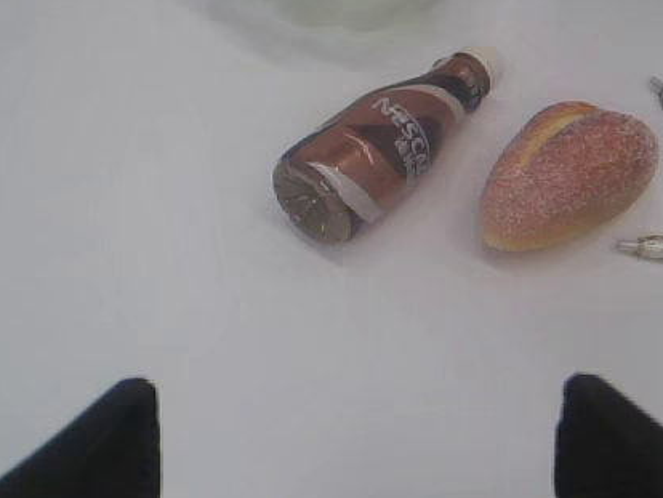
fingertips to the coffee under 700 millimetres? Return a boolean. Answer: True
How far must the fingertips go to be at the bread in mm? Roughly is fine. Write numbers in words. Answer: Three hundred one millimetres.
